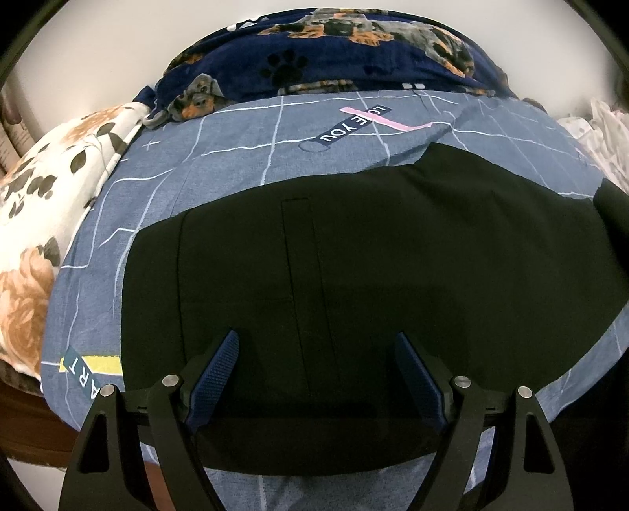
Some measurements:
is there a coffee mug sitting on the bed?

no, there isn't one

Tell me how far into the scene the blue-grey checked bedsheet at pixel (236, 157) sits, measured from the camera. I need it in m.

roughly 0.246 m

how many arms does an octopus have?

an octopus has eight arms.

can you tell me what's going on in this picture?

a two-fingered gripper is over a dark piece of fabric laid out on a blue sheet with white lines, with a navy paw-print cloth behind it and a floral cloth off to the left.

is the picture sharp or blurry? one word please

sharp

